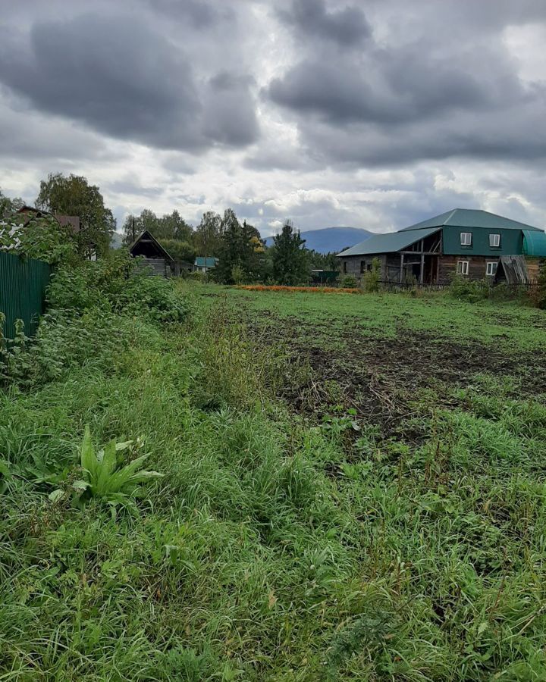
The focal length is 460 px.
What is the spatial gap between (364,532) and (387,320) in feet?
36.5

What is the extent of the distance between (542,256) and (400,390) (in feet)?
111

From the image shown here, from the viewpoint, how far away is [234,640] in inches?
77.1

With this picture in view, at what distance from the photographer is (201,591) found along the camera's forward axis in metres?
2.18

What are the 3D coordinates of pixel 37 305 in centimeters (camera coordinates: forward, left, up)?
(705, 360, 55)

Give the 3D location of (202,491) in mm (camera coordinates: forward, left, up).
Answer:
(2936, 446, -958)

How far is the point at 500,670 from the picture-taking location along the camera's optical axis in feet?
6.65

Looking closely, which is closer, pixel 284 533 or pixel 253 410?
pixel 284 533

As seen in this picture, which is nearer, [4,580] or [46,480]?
[4,580]

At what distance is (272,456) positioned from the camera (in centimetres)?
347

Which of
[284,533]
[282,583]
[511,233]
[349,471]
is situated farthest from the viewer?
[511,233]

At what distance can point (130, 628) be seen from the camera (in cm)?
193

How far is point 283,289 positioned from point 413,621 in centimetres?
2729

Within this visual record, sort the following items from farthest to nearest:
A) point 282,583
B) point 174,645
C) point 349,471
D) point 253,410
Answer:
point 253,410 → point 349,471 → point 282,583 → point 174,645

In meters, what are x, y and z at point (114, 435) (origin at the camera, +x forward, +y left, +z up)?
(3.44, 1.18, -0.70)

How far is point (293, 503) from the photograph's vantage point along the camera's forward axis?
307 centimetres

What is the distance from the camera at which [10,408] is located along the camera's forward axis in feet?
10.5

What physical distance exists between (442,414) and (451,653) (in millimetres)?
2970

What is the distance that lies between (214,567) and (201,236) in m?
68.0

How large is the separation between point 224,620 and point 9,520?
1181mm

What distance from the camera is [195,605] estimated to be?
211 centimetres

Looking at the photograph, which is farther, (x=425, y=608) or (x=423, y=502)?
(x=423, y=502)

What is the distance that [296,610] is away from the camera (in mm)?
2143
